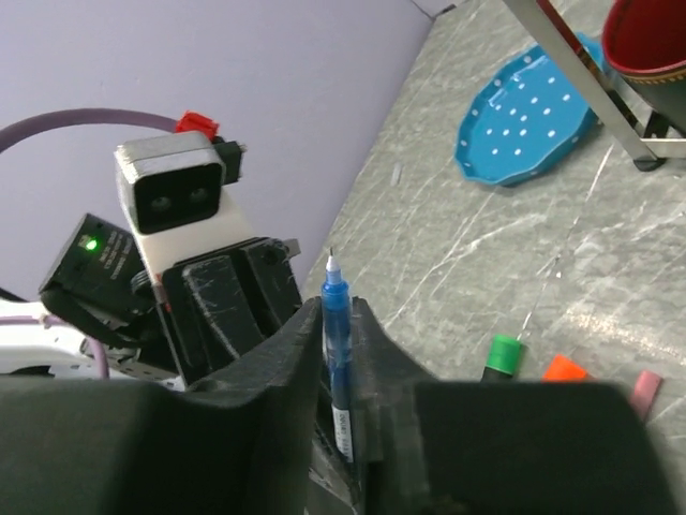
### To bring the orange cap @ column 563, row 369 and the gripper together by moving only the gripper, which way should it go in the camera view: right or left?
right

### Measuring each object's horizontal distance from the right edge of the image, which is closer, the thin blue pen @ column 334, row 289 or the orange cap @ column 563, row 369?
the orange cap

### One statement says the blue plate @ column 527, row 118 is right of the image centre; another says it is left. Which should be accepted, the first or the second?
the first

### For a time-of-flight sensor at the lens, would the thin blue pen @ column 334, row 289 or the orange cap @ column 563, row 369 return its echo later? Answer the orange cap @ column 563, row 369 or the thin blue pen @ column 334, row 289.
the orange cap

